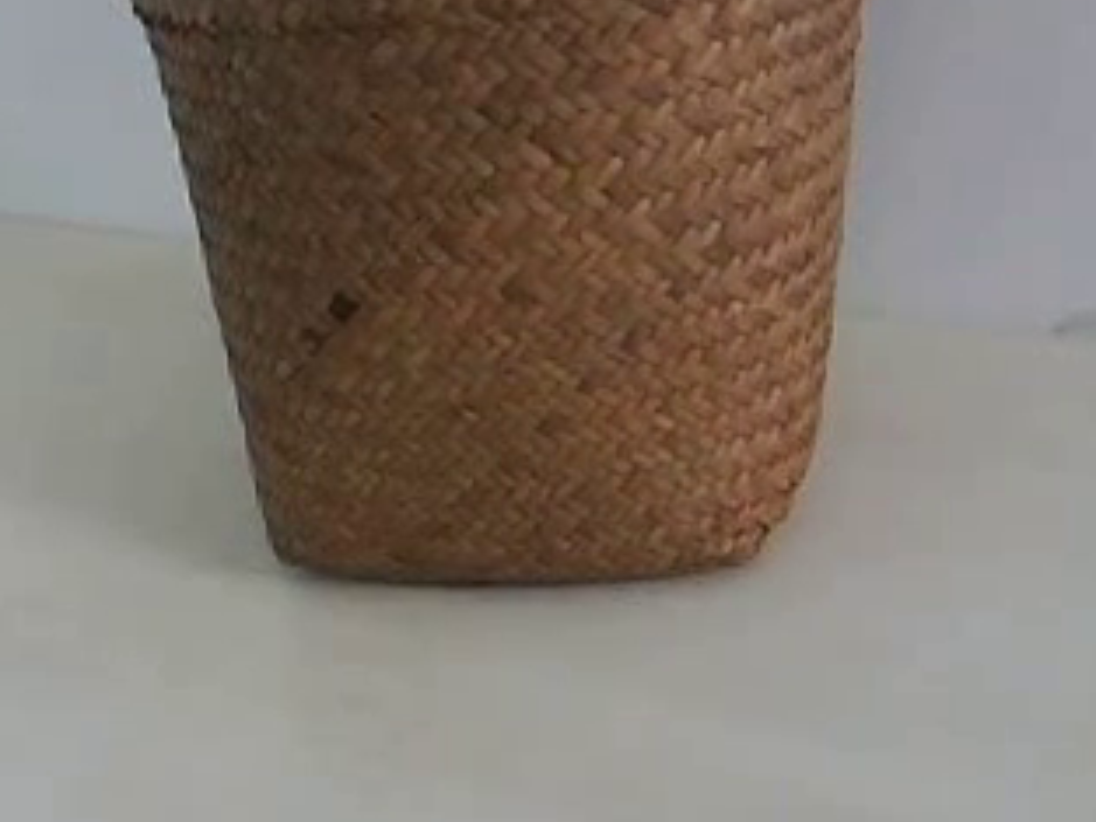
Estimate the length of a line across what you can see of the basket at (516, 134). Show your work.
True span ≈ 19.1 cm
Edges: (201, 230), (838, 230)
Apparent span = 838 − 201 = 637 px
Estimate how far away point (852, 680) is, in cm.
49.1
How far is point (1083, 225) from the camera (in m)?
0.62
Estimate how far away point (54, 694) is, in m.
0.55
